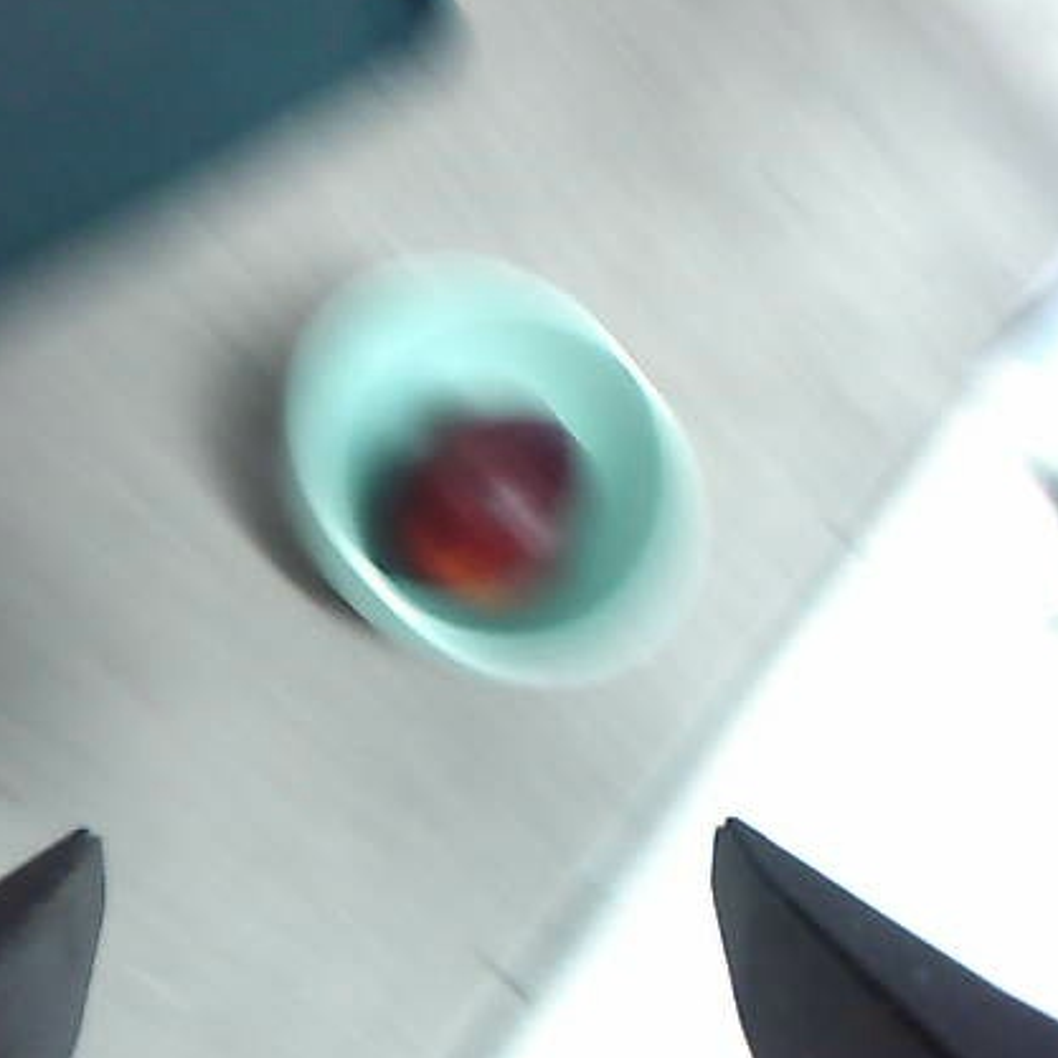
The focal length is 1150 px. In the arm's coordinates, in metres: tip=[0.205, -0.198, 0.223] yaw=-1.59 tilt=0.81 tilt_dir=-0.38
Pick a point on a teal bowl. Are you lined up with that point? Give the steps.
Teal bowl: at (430, 338)
Going straight down, the gripper lands at: (147, 975)
Error right in the picture ≈ 0.073 m
Error up in the picture ≈ 0.199 m
Picture right, in the arm's axes = (cos(yaw), sin(yaw)) = (cos(-1.59), sin(-1.59)) = (-0.019, -1.000)
Picture up, in the arm's axes = (-sin(yaw), cos(yaw)) = (1.000, -0.019)
Move = error right * picture right + error up * picture up = 0.073 * (-0.019, -1.000) + 0.199 * (1.000, -0.019) = (0.198, -0.077) m
Goal = tip + move = (0.205, -0.198) + (0.198, -0.077) = (0.403, -0.275) m
Length of the move = sqrt(0.198^2 + (-0.077)^2) = 0.212 m
Lined up (within 0.02 m)? 0.212 >= 0.02, so no
